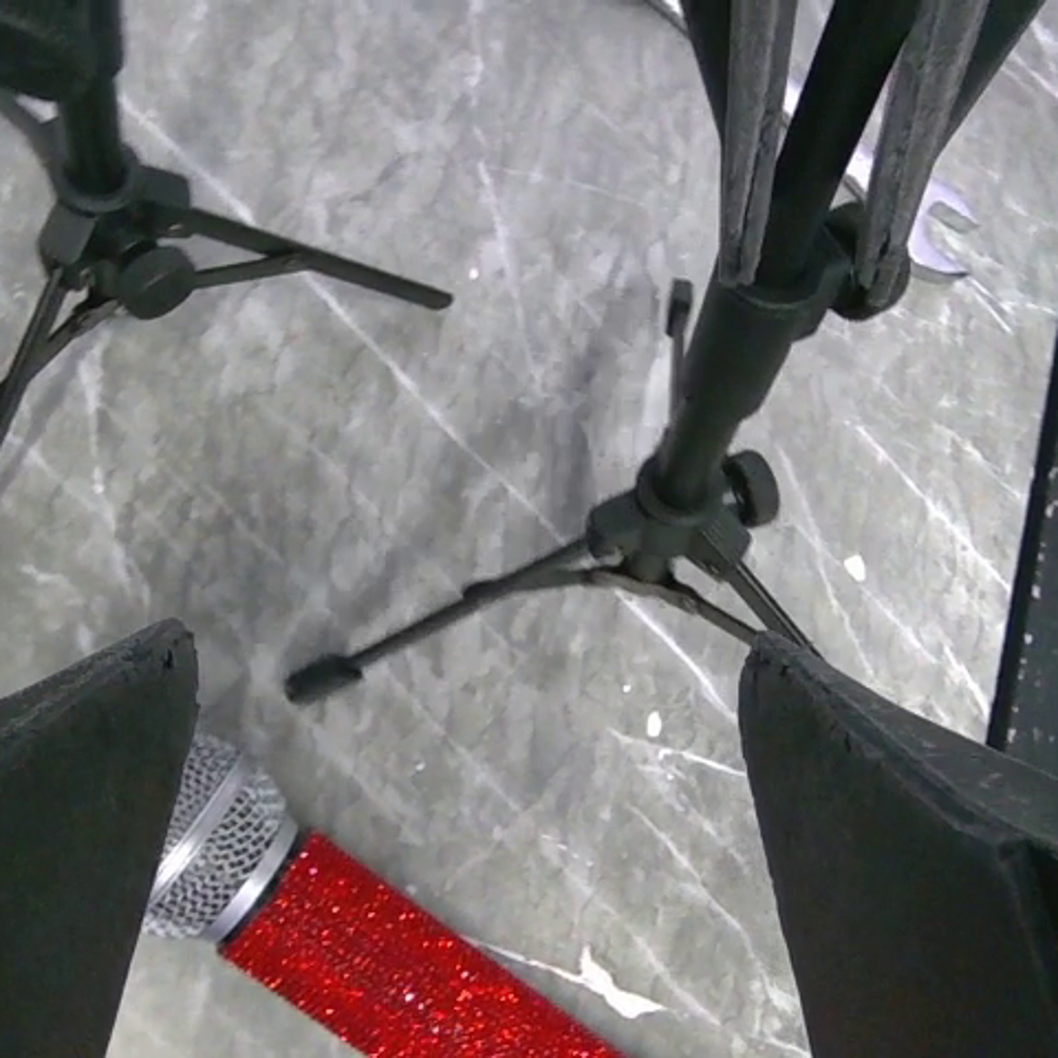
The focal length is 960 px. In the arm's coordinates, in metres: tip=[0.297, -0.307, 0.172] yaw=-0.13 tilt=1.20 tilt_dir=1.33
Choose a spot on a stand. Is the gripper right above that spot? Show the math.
Stand: at (31, 45)
Where the gripper would land: (345, 735)
Gap right in the picture ≈ -0.078 m
Gap up in the picture ≈ 0.098 m
Picture right, in the arm's axes = (cos(yaw), sin(yaw)) = (cos(-0.13), sin(-0.13)) = (0.992, -0.130)
Picture up, in the arm's axes = (-sin(yaw), cos(yaw)) = (0.130, 0.992)
Move = gap right × picture right + gap up × picture up = -0.078 × (0.992, -0.130) + 0.098 × (0.130, 0.992) = (-0.065, 0.107) m
Goal = tip + move = (0.297, -0.307) + (-0.065, 0.107) = (0.232, -0.200) m
Length of the move = √((-0.065)² + 0.107²) = 0.125 m
Lined up (within 0.02 m)? 0.125 ≥ 0.02, so no
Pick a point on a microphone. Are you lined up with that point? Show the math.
Microphone: at (258, 887)
Where the gripper would land: (345, 735)
Gap right in the picture ≈ -0.025 m
Gap up in the picture ≈ -0.042 m
Picture right, in the arm's axes = (cos(yaw), sin(yaw)) = (cos(-0.13), sin(-0.13)) = (0.992, -0.130)
Picture up, in the arm's axes = (-sin(yaw), cos(yaw)) = (0.130, 0.992)
Move = gap right × picture right + gap up × picture up = -0.025 × (0.992, -0.130) + (-0.042) × (0.130, 0.992) = (-0.030, -0.038) m
Goal = tip + move = (0.297, -0.307) + (-0.030, -0.038) = (0.267, -0.345) m
Length of the move = √((-0.030)² + (-0.038)²) = 0.048 m
Lined up (within 0.02 m)? 0.048 ≥ 0.02, so no
